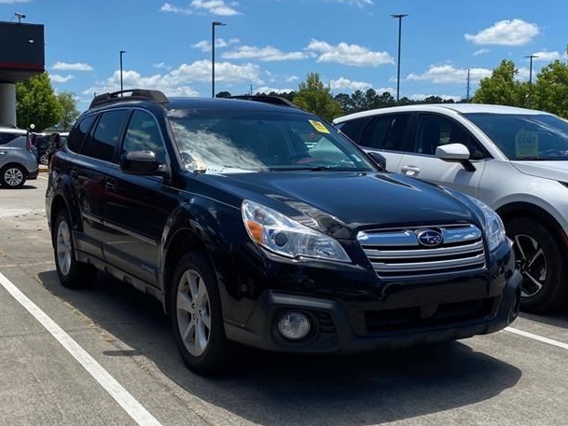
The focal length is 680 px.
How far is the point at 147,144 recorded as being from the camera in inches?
201

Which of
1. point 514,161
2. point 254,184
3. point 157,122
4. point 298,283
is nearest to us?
point 298,283

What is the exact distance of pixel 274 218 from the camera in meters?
3.72

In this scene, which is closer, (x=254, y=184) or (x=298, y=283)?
(x=298, y=283)

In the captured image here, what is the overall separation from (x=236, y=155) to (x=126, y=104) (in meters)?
1.47

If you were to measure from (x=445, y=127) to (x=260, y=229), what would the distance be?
3.68 metres

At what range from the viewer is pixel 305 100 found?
64.0 meters

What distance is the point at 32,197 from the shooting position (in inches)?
666

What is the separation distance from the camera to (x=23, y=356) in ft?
15.2

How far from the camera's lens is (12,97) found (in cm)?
3561

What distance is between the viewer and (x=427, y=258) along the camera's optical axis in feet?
12.1

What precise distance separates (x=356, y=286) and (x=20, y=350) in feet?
8.52

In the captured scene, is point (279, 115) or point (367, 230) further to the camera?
point (279, 115)

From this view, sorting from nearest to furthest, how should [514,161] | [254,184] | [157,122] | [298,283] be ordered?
[298,283], [254,184], [157,122], [514,161]

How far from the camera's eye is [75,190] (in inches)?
246

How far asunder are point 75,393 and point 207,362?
0.78m

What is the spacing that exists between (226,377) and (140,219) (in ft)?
4.57

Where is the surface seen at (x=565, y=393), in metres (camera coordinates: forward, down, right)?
(3.91, 1.03, 1.61)

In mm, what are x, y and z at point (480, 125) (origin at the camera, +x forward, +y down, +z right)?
(6530, -836, 1876)

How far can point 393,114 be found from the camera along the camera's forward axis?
7.56m

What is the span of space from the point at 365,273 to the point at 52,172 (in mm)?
4579

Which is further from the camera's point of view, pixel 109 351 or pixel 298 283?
pixel 109 351

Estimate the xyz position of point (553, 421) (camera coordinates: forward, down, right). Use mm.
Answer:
(3506, 1069, 1380)
